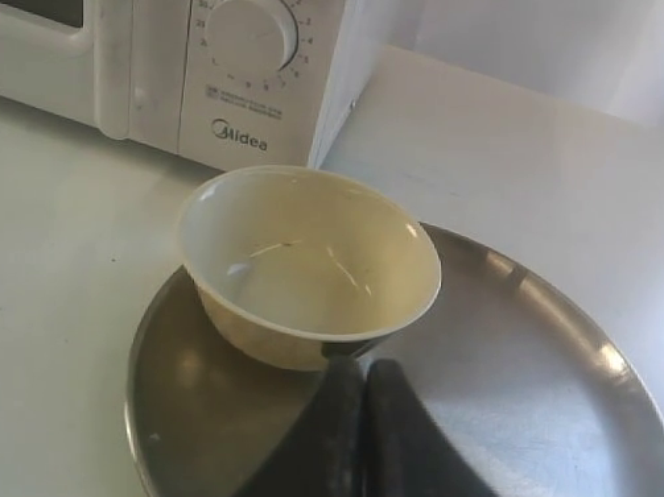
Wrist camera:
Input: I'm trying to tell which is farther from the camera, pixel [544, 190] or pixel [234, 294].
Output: pixel [544, 190]
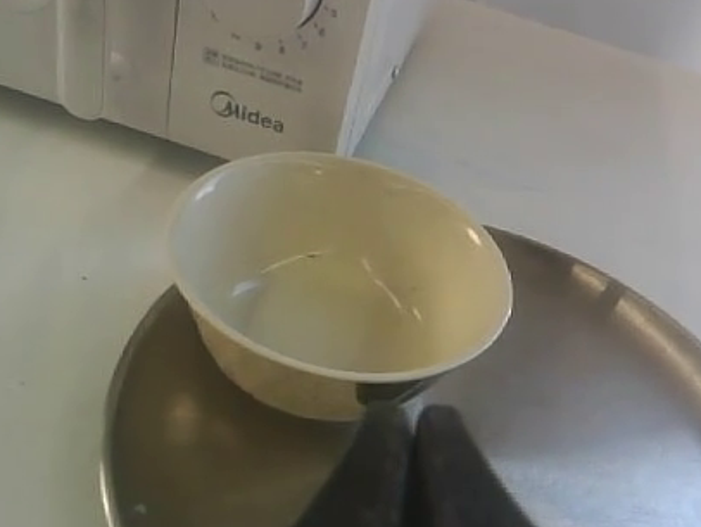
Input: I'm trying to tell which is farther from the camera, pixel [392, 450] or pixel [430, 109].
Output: pixel [430, 109]
